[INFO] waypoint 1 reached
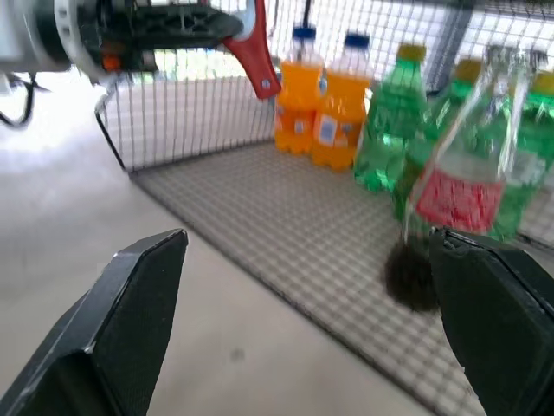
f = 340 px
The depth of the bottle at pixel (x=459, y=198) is 21.0 cm.
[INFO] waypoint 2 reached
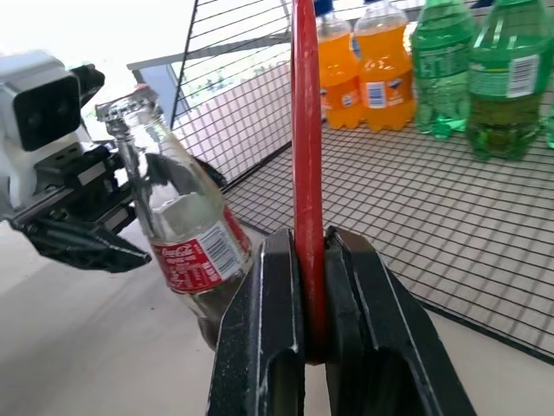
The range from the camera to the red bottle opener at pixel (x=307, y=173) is 7.7 cm.
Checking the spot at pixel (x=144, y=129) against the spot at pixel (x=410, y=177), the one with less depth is the spot at pixel (x=144, y=129).
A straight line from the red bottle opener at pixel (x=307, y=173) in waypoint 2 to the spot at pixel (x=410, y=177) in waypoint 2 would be 28.7 cm long.
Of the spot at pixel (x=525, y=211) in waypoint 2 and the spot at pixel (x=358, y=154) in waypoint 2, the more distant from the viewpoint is the spot at pixel (x=358, y=154) in waypoint 2.
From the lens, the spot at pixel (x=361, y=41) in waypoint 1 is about 37.3 cm away.
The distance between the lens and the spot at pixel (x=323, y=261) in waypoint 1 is 28.7 cm.
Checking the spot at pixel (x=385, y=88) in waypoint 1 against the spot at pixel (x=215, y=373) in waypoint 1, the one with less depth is the spot at pixel (x=215, y=373) in waypoint 1.
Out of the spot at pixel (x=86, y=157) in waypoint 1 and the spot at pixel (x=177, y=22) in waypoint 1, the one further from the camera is the spot at pixel (x=86, y=157) in waypoint 1.
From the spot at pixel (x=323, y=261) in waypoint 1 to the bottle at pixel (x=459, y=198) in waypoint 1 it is 11.8 cm.
